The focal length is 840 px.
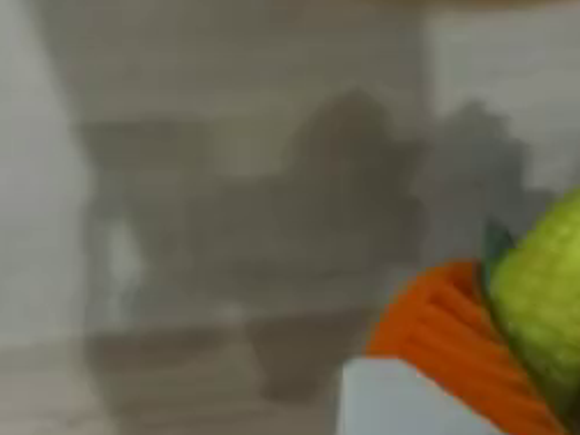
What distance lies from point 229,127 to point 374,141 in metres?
0.040

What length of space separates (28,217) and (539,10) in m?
0.144

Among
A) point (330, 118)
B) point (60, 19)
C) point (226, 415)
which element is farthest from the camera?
point (226, 415)

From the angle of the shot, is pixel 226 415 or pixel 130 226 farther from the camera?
pixel 226 415

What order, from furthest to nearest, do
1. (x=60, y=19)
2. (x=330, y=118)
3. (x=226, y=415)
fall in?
(x=226, y=415) > (x=330, y=118) > (x=60, y=19)

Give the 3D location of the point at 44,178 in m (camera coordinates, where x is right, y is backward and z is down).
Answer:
(-0.062, -0.214, -0.010)

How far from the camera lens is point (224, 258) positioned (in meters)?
0.233

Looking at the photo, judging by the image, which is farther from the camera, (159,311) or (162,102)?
(159,311)

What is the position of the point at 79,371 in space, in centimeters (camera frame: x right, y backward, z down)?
(-5.9, -23.6, 4.4)

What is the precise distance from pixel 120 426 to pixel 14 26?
0.116 meters

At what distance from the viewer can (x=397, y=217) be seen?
23.9 cm

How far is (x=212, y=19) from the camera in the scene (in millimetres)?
208

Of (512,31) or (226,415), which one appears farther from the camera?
(226,415)

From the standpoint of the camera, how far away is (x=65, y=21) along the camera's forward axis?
0.201 metres

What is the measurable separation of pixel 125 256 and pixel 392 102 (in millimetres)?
83

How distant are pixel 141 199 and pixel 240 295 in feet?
0.132

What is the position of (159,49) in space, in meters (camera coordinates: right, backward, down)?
(-0.031, -0.208, -0.041)

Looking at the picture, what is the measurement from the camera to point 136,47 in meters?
0.207

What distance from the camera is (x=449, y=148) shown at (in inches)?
9.21

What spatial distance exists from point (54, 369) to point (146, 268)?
3.9 cm

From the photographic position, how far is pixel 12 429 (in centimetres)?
23.8

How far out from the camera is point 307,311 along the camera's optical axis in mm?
244

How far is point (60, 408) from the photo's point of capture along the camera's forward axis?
23.9 cm
